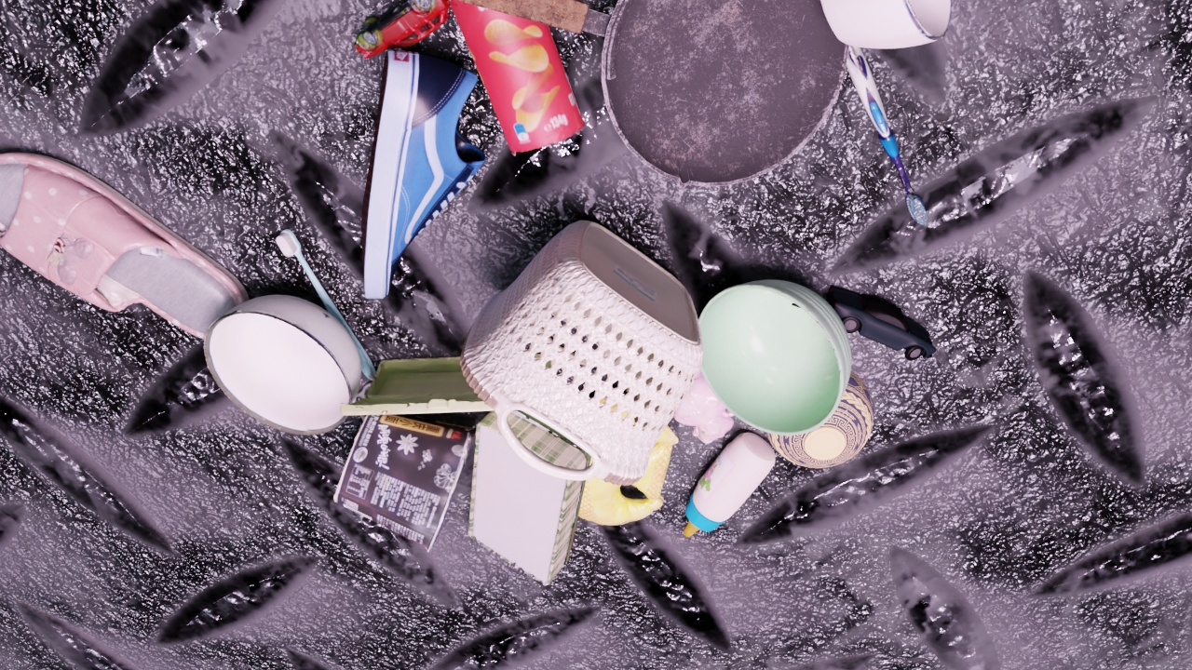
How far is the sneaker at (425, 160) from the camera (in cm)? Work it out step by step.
Edge pixels: (416, 52), (381, 298)
True size across the line of sight ≈ 22.1 cm
Size in the image = √((416 − 381)² + (298 − 52)²) = 248 px
Focal length ≈ 850 px
Depth = focal length × true size ÷ size in the image = 850 × 22.1 ÷ 248 = 75.7 cm
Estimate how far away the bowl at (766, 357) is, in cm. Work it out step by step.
Edge pixels: (774, 279), (774, 434)
True size across the line of sight ≈ 14.4 cm
Size in the image = 434 − 279 = 155 px
Depth = focal length × true size ÷ size in the image = 850 × 14.4 ÷ 155 = 79.0 cm
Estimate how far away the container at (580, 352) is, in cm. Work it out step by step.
Edge pixels: (652, 260), (518, 456)
True size across the line of sight ≈ 20.4 cm
Size in the image = √((652 − 518)² + (456 − 260)²) = 237 px
Depth = focal length × true size ÷ size in the image = 850 × 20.4 ÷ 237 = 73.2 cm
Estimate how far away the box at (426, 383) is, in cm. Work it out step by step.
Edge pixels: (341, 413), (493, 409)
True size across the line of sight ≈ 14.8 cm
Size in the image = √((493 − 341)² + (413 − 409)²) = 152 px
Depth = focal length × true size ÷ size in the image = 850 × 14.8 ÷ 152 = 82.8 cm
